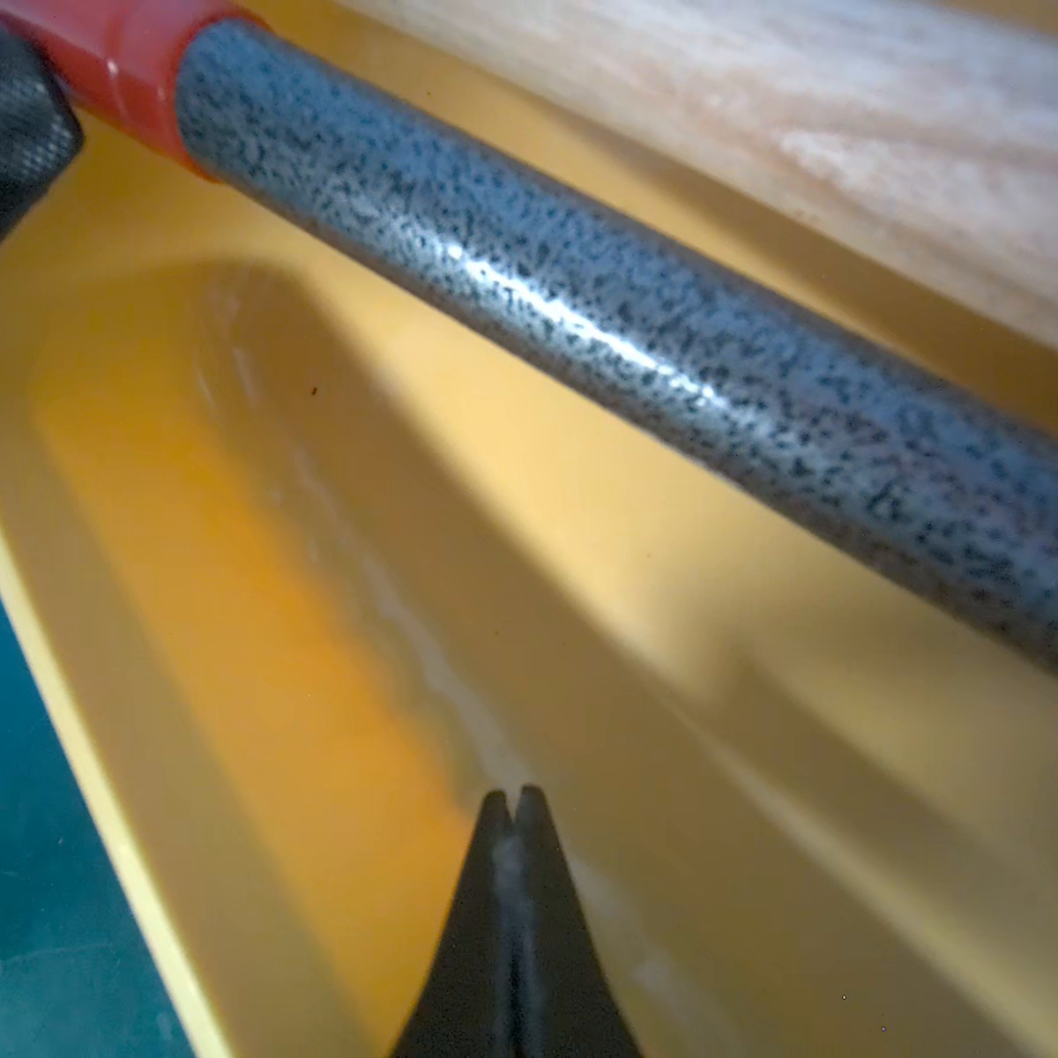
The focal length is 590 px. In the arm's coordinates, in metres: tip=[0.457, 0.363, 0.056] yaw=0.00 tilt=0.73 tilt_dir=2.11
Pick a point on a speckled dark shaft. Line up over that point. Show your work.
Speckled dark shaft: pixel (663, 368)
Going straight down, the gripper lands at: (593, 788)
Offset right in the image ~ 0.026 m
Offset up in the image ~ 0.063 m
Image right, in the arm's axes = (cos(yaw), sin(yaw)) = (cos(0.00), sin(0.00)) = (1.000, 0.000)
Image up, in the arm's axes = (-sin(yaw), cos(yaw)) = (0.000, 1.000)
Move = offset right * image right + offset up * image up = 0.026 * (1.000, 0.000) + 0.063 * (0.000, 1.000) = (0.026, 0.063) m
Target = tip + move = (0.457, 0.363) + (0.026, 0.063) = (0.483, 0.426) m
Length of the move = sqrt(0.026**2 + 0.063**2) = 0.068 m
Already lined up (within 0.02 m)? 0.068 >= 0.02, so no
